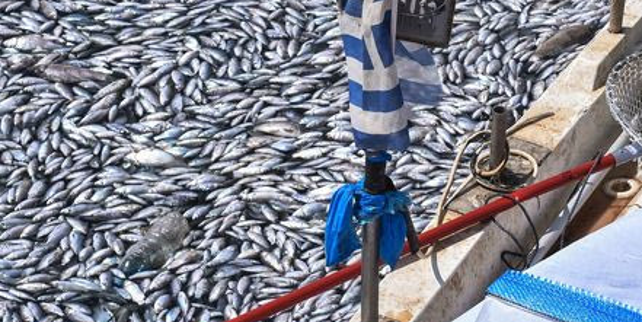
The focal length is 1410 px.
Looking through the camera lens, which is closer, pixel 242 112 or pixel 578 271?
pixel 578 271

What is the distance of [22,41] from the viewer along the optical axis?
8.18 metres

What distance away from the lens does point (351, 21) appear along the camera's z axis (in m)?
4.36

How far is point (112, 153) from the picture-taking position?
284 inches

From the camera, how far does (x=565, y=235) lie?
6.26m

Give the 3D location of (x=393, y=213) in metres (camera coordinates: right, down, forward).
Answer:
(0.24, 0.18, 4.70)

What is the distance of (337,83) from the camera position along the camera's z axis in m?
7.78

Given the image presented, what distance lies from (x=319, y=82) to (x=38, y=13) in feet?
6.25

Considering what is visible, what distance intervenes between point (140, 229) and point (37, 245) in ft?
1.57

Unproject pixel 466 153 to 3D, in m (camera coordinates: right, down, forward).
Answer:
(0.74, -0.04, 7.15)

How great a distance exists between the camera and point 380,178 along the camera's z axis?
182 inches

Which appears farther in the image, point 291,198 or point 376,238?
point 291,198

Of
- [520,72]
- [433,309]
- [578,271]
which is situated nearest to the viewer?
[578,271]

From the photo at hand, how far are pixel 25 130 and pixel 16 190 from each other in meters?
0.56

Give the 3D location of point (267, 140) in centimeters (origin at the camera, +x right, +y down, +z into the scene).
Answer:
(-28, -11, 730)

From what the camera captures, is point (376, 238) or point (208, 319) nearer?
point (376, 238)

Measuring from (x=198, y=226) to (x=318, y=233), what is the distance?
580mm

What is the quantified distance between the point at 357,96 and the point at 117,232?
2.49 metres

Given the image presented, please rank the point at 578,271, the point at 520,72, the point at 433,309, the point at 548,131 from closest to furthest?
the point at 578,271 → the point at 433,309 → the point at 548,131 → the point at 520,72

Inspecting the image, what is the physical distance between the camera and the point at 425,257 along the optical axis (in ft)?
18.3

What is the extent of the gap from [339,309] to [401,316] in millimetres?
860

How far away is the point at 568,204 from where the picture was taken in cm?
621

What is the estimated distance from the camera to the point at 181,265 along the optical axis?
20.9 feet
